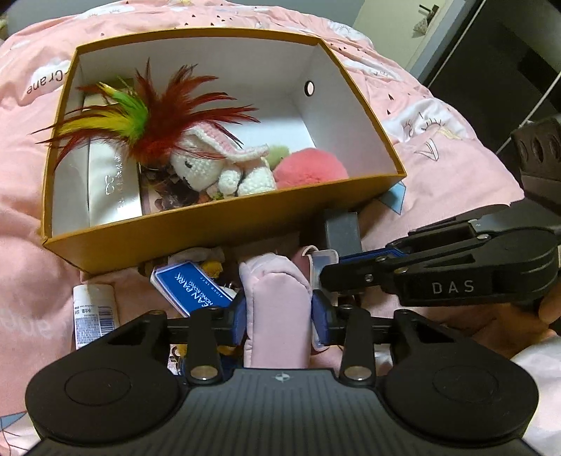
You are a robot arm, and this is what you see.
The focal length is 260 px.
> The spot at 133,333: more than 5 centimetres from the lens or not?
Yes
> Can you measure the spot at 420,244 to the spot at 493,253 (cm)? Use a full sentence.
The spot at 420,244 and the spot at 493,253 sit about 8.3 centimetres from each other.
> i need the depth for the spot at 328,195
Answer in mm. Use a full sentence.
From where the picture was taken, the spot at 328,195 is about 206 millimetres away.
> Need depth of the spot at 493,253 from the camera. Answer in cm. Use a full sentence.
The spot at 493,253 sits 9.0 centimetres from the camera.
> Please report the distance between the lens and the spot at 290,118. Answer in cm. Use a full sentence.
The spot at 290,118 lies at roughly 34.7 centimetres from the camera.
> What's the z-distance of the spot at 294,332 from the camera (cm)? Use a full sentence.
The z-distance from the camera to the spot at 294,332 is 13.3 centimetres.
